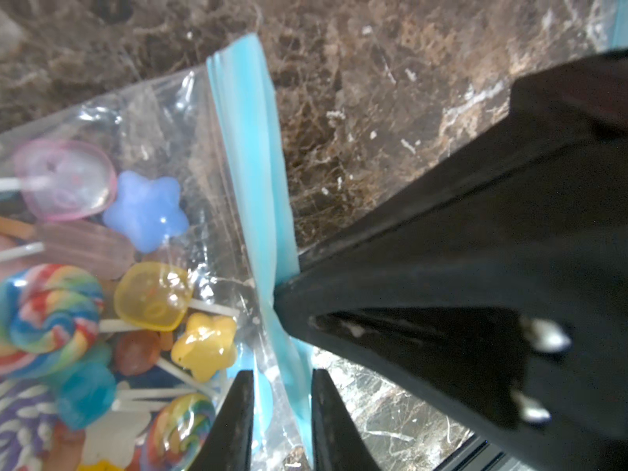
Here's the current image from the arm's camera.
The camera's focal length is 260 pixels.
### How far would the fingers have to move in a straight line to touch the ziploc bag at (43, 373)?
6.9 centimeters.

